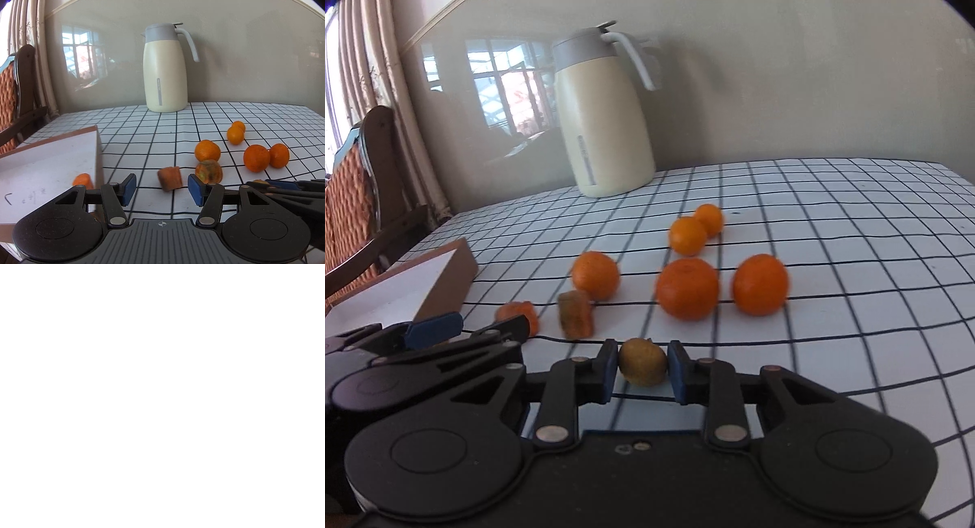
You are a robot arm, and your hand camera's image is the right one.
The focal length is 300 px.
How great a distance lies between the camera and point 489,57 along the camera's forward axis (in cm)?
47.4

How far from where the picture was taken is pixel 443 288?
25.1 cm

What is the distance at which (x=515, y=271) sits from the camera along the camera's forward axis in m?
0.323

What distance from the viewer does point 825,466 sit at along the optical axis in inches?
1.64

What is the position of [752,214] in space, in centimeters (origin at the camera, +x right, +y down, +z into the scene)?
(11.7, -6.6, 31.1)

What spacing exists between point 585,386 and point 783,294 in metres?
0.136

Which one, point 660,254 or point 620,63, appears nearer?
point 660,254

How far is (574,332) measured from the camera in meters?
0.197

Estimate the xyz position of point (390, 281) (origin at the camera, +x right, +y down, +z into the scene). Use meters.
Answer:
(-0.368, 0.009, 0.324)

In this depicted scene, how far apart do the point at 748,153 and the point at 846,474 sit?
54.7 centimetres

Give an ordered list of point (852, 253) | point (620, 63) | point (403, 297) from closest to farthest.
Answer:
1. point (852, 253)
2. point (403, 297)
3. point (620, 63)

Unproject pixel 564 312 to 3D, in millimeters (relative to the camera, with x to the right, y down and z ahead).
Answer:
(-53, 24, 197)

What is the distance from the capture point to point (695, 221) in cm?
25.6

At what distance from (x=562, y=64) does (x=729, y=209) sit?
0.327m

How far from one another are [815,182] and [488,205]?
2.396 feet

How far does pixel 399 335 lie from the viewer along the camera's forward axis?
0.142 metres

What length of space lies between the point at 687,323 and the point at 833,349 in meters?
0.096

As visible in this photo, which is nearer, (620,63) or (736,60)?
(620,63)

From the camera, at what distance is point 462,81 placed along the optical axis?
1.691ft

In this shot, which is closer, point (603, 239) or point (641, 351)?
point (641, 351)

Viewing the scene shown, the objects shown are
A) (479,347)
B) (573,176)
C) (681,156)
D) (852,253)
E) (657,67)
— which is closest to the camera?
(479,347)

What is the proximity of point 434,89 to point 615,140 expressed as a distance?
0.595 meters

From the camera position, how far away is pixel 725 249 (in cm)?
26.6
